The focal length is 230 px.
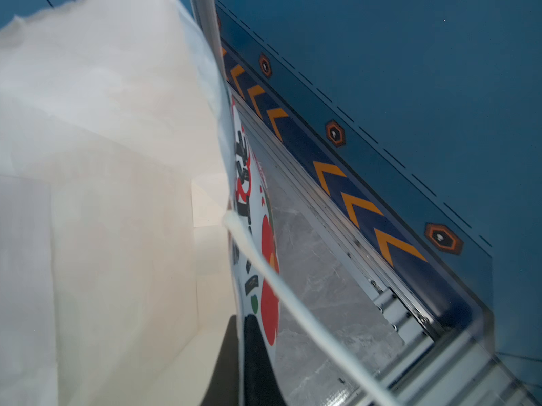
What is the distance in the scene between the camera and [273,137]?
57.0 cm

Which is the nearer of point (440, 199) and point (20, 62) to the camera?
point (20, 62)

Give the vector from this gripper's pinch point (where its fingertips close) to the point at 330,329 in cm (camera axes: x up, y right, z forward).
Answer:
(-13.5, 10.2, 28.0)

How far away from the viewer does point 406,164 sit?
0.308 meters

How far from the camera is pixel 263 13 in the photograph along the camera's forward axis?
37.1cm

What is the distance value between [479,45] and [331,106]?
0.587ft

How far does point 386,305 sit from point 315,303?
0.385 ft

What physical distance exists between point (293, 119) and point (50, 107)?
1.360ft

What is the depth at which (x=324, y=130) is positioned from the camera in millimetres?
404

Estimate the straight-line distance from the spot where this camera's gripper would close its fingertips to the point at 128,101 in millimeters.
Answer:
115

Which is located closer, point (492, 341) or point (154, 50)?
point (154, 50)

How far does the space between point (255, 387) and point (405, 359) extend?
40.4 cm

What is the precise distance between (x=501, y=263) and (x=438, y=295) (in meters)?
0.135

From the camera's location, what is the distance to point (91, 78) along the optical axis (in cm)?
9.0

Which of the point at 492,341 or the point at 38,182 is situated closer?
the point at 38,182

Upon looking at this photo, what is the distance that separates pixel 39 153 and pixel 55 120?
18 mm

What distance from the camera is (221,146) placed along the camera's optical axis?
2.53 inches

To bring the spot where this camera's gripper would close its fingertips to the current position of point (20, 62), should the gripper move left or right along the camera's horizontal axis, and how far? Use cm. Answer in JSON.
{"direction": "left", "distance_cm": 8.1}

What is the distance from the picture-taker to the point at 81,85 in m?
0.093

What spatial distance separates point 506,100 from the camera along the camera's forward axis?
0.663 ft

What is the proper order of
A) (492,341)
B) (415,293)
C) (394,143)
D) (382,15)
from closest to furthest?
(382,15) → (394,143) → (492,341) → (415,293)

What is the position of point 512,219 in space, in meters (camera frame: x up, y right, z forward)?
(-0.013, 0.224, 0.246)

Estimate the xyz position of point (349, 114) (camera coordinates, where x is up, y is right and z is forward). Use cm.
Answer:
(11.9, 10.9, 33.9)

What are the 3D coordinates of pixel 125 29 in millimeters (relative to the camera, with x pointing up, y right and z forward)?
(56, -50, 72)

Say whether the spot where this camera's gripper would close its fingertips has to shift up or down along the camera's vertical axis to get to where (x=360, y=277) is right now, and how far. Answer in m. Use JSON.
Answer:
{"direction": "down", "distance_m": 0.071}

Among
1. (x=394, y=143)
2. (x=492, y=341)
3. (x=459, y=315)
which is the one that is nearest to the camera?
(x=394, y=143)

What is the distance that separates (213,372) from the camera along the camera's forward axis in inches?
2.61
